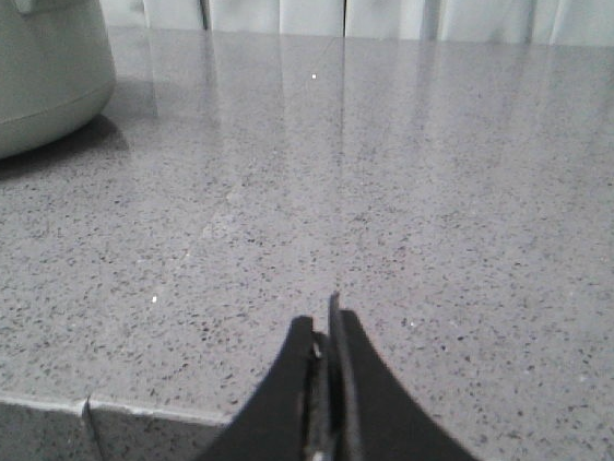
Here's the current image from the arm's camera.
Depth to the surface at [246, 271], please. Relative to the camera, the surface at [246, 271] sits at a depth of 266 millimeters.
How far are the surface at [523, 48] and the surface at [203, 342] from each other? In the real scene, the surface at [523, 48] and the surface at [203, 342] are separated by 610 millimeters, point to point.
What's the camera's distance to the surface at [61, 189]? The camera is separated from the surface at [61, 189] by 340 millimeters.
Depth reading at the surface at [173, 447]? The depth of the surface at [173, 447] is 199 millimeters.
